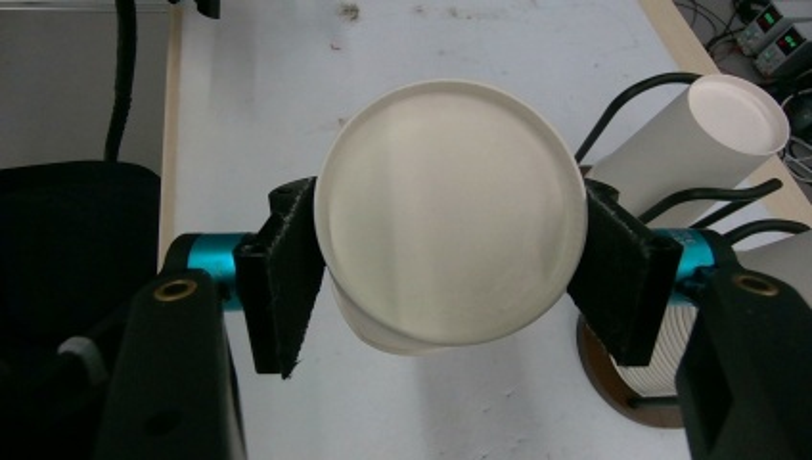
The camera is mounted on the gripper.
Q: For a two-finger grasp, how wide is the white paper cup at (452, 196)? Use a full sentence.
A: To fit around the white paper cup at (452, 196), the fingers should spread 0.062 meters.
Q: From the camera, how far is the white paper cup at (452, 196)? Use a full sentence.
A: Relative to the camera, the white paper cup at (452, 196) sits at a depth of 0.100 meters.
